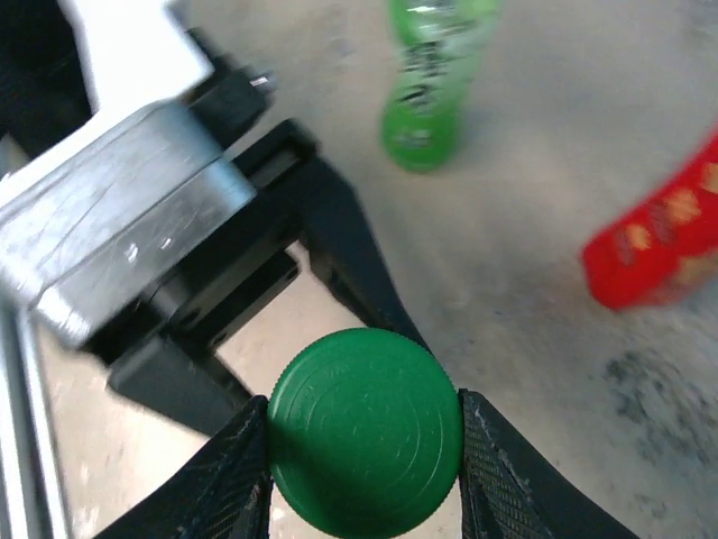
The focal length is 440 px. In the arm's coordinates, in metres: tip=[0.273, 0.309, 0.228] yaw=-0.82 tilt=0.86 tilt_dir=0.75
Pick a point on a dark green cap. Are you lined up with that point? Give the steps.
Dark green cap: at (365, 444)
Where the gripper would land if lowered straight down: (366, 416)
Gap right in the picture ≈ 0.000 m
Gap up in the picture ≈ -0.006 m
Picture right, in the arm's axes = (cos(yaw), sin(yaw)) = (cos(-0.82), sin(-0.82)) = (0.682, -0.731)
Picture up, in the arm's axes = (-sin(yaw), cos(yaw)) = (0.731, 0.682)
Move = gap right × picture right + gap up × picture up = 0.000 × (0.682, -0.731) + (-0.006) × (0.731, 0.682) = (-0.004, -0.004) m
New position = tip + move = (0.273, 0.309) + (-0.004, -0.004) = (0.269, 0.305) m
Length of the move = √((-0.004)² + (-0.004)²) = 0.006 m
Lined up (within 0.02 m)? 0.006 < 0.02, so yes
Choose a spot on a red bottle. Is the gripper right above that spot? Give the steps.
Red bottle: at (661, 253)
Where the gripper would land if lowered straight down: (366, 416)
Gap right in the picture ≈ 0.173 m
Gap up in the picture ≈ 0.096 m
Picture right, in the arm's axes = (cos(yaw), sin(yaw)) = (cos(-0.82), sin(-0.82)) = (0.682, -0.731)
Picture up, in the arm's axes = (-sin(yaw), cos(yaw)) = (0.731, 0.682)
Move = gap right × picture right + gap up × picture up = 0.173 × (0.682, -0.731) + 0.096 × (0.731, 0.682) = (0.188, -0.061) m
New position = tip + move = (0.273, 0.309) + (0.188, -0.061) = (0.461, 0.248) m
Length of the move = √(0.188² + (-0.061)²) = 0.198 m
Lined up (within 0.02 m)? 0.198 ≥ 0.02, so no
